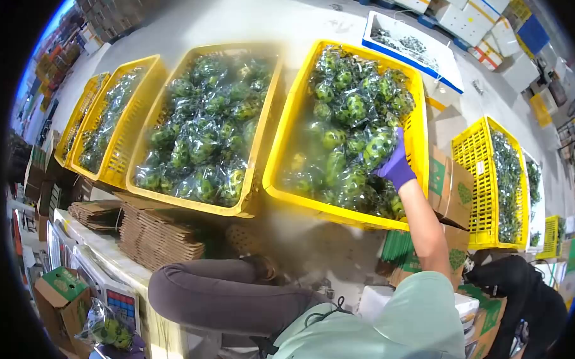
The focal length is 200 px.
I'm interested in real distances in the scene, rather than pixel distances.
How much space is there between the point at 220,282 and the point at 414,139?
2.109ft

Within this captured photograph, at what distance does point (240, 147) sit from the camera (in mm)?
524

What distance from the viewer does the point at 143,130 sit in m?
0.46

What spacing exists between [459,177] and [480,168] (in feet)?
0.51

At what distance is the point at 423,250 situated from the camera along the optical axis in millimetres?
285

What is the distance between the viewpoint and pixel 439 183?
54.1 cm

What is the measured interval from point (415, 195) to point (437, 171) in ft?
1.21

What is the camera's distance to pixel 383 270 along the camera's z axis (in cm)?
59.4

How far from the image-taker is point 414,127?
0.51m

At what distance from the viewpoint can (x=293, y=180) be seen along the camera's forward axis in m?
0.46

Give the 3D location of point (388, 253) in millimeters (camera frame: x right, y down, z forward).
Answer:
(371, 277, 617)

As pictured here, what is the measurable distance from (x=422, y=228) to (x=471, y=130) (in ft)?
2.55

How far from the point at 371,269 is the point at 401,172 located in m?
0.46

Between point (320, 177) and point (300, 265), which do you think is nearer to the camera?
point (320, 177)

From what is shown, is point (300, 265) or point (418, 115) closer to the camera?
point (418, 115)

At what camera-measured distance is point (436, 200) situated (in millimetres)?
527

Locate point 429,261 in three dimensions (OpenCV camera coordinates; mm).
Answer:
(254, 151, 261)

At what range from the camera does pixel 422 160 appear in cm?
44.4

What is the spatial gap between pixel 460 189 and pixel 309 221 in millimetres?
622

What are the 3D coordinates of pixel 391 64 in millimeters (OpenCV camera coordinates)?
(369, -427, 548)
